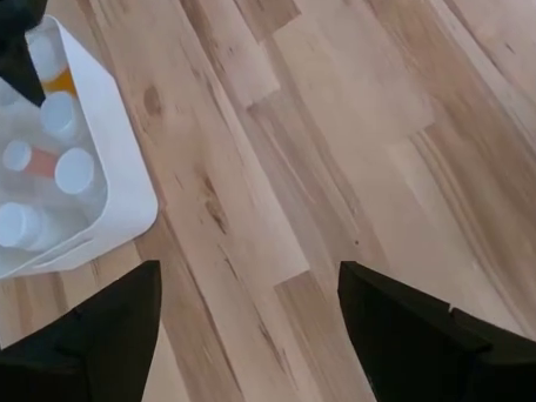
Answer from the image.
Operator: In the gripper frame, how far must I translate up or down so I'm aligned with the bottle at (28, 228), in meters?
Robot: For the arm to point straight at the bottle at (28, 228), its up/down shift in the end effector's frame is 0.062 meters down.
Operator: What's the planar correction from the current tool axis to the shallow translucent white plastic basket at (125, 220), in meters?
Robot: It's 0.083 meters left and 0.054 meters down in the gripper's frame.
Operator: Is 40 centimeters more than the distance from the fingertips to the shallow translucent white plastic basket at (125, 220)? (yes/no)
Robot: yes
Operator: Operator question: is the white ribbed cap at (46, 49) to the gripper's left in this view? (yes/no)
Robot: yes
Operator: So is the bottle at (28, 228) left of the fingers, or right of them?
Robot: Confirmed: left.
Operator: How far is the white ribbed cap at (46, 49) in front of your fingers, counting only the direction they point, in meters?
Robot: 0.254 meters or so.
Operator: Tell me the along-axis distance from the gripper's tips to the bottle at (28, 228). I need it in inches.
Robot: That'd be 7.0 inches.
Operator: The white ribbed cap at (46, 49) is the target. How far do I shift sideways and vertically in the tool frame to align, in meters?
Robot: In the gripper frame, pointing the fingers straight at the white ribbed cap at (46, 49) calls for a shift of 0.158 meters left and 0.071 meters up.
